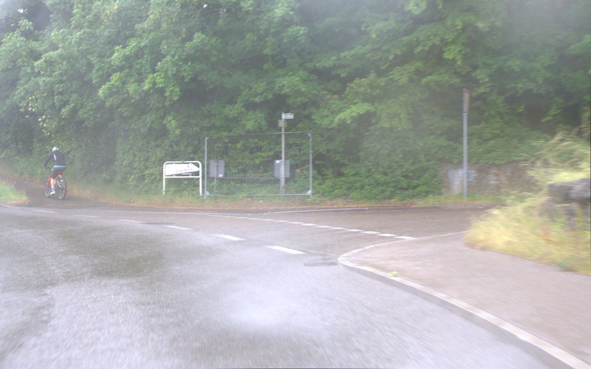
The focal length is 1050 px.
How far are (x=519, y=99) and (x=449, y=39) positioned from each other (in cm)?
567

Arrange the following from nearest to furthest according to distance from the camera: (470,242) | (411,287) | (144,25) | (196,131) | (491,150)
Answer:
(411,287) < (470,242) < (491,150) < (196,131) < (144,25)

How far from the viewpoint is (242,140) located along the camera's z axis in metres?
31.7

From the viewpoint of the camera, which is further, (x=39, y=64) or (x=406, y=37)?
(x=39, y=64)

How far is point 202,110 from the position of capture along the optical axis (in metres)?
31.4

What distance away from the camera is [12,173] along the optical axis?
140 ft

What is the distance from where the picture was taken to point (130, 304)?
11.1 meters

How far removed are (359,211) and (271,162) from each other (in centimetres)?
483

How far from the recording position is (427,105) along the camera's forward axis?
2995 cm

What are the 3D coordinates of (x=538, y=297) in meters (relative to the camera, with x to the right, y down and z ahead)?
(2.53, 1.20, 10.90)

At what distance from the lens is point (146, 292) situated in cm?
1211

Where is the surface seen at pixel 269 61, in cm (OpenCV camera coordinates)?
(-72, -356, 3182)

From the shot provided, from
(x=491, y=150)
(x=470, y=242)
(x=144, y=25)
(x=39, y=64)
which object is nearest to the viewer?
(x=470, y=242)

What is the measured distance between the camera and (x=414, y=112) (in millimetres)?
28726

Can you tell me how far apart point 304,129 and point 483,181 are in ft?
17.5

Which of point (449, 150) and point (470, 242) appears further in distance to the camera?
point (449, 150)

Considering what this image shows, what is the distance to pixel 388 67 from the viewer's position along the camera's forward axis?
3075cm

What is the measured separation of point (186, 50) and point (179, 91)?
1.17m

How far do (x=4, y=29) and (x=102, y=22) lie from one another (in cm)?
1065

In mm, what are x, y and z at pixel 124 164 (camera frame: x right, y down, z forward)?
(-5745, -530, 35865)

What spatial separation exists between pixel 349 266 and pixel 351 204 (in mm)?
14573

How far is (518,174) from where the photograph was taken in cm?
2901

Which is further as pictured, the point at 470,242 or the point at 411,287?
the point at 470,242
